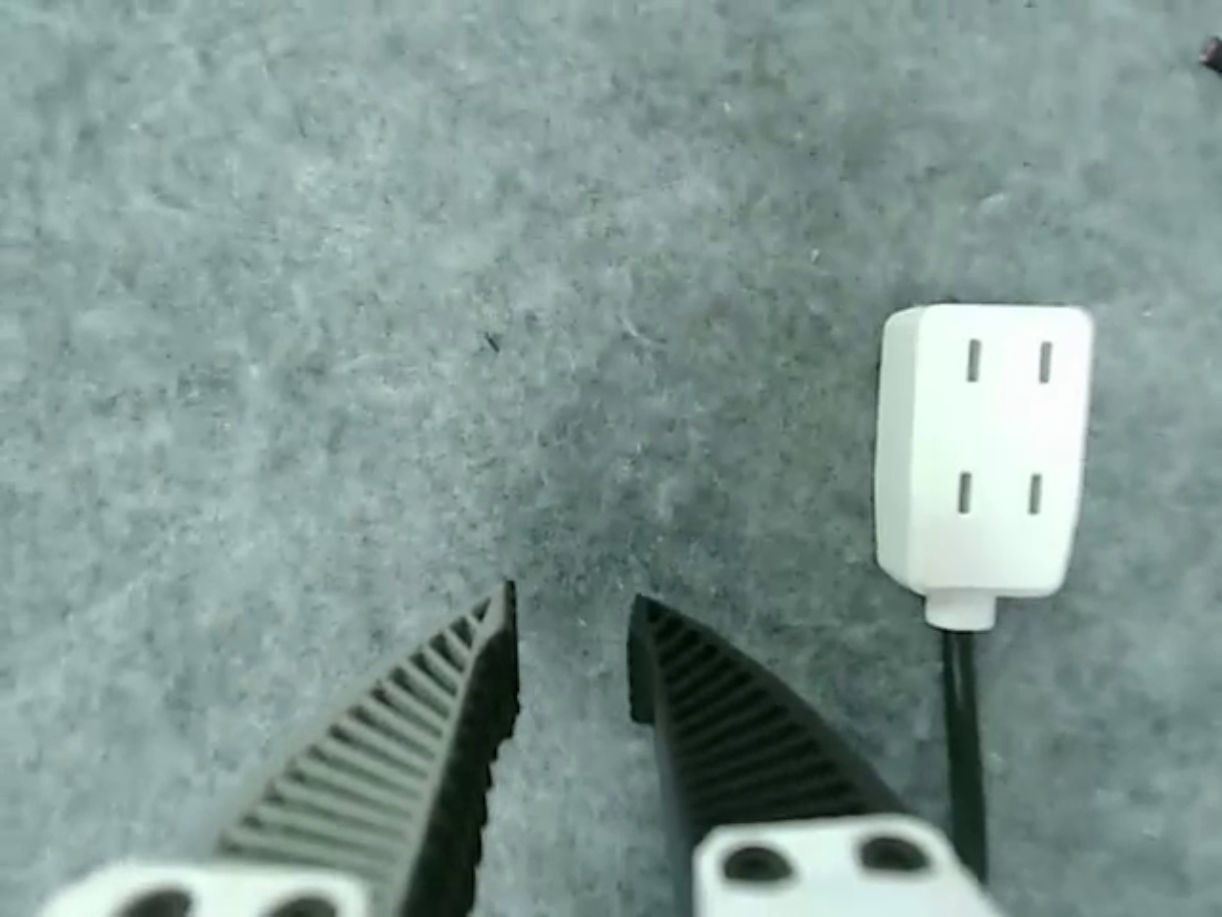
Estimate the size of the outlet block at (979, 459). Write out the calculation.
Physical size ≈ 4.4 cm
Edge pixels: (972, 594), (989, 304)
Apparent size = √((989 − 972)² + (594 − 304)²) = 290 px
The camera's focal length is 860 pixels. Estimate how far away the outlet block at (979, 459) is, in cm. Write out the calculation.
Depth = focal length × physical size ÷ apparent size = 860 × 4.4 ÷ 290 = 13.0 cm
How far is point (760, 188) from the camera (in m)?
0.153
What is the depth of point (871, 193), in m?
0.154
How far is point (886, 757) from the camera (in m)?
0.146
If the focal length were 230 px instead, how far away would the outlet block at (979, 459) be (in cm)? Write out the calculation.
Depth = focal length × physical size ÷ apparent size = 230 × 4.4 ÷ 290 = 3.5 cm
